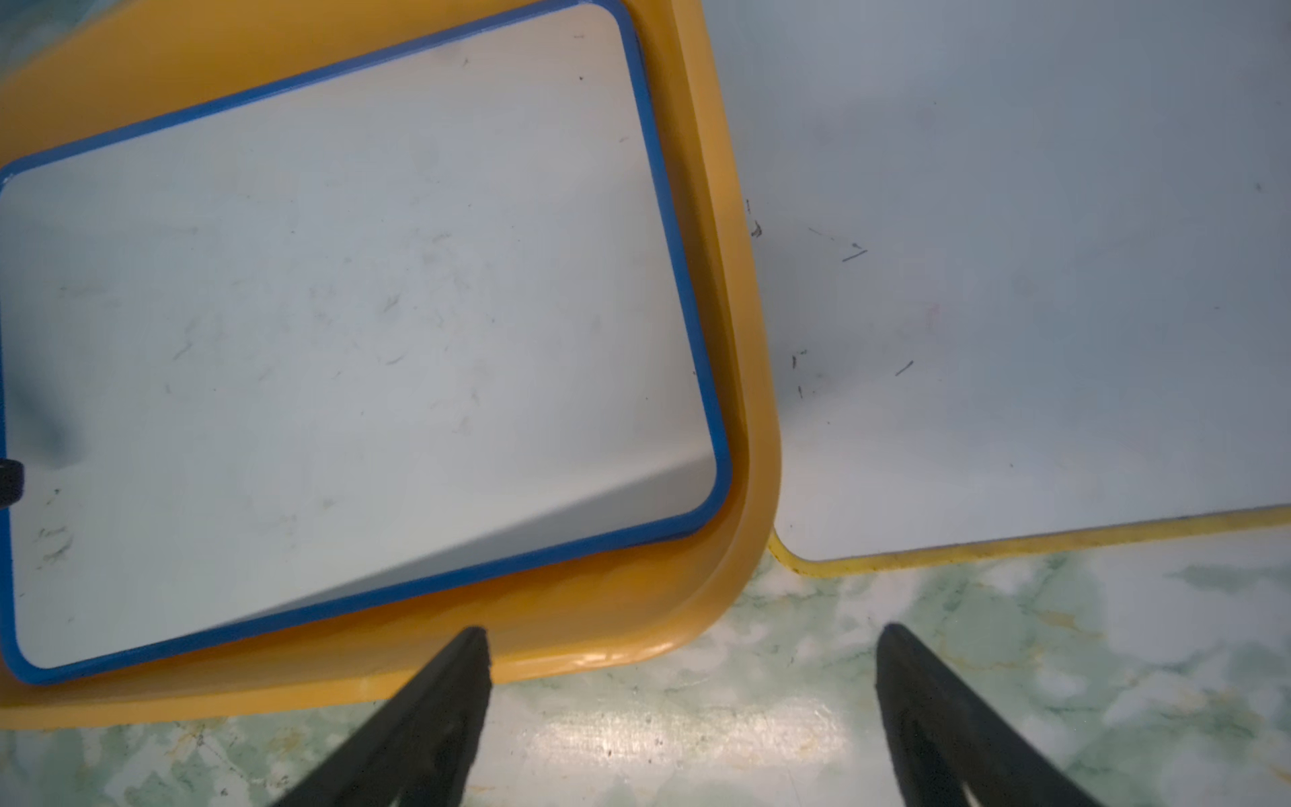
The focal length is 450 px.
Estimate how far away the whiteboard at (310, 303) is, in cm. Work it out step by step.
True size ≈ 21.8 cm
Edges: (261, 91), (380, 600)
Size in the image = √((380 − 261)² + (600 − 91)²) = 523 px
Distance = focal length × true size ÷ size in the image = 450 × 21.8 ÷ 523 = 18.8 cm
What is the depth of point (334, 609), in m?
0.180
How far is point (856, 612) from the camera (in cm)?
17.2
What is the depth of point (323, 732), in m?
0.213
